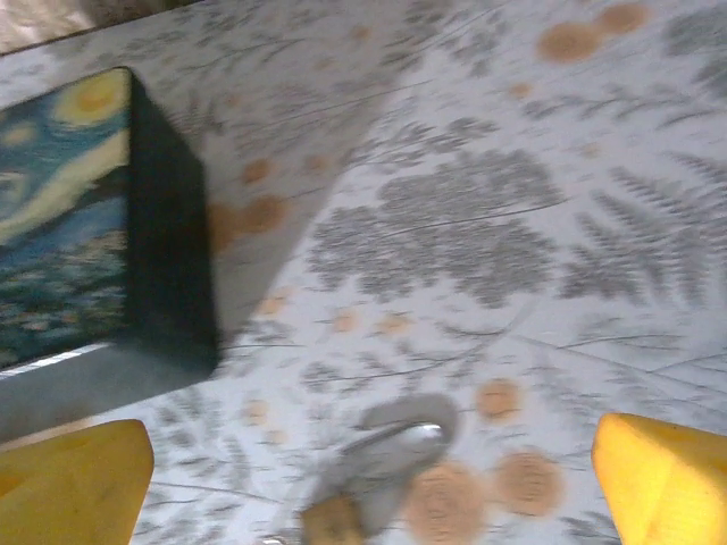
Question: Does the spot at pixel (151, 206) sit beyond the 41 cm mark from the camera? Answer yes or no.
Answer: no

Question: What's the distance from my viewpoint to the spot at pixel (193, 190) (centimetres)? Round it.
Answer: 29

Question: In this image, which is closer: the spot at pixel (61, 401) or the spot at pixel (600, 18)?
Answer: spot at pixel (61, 401)

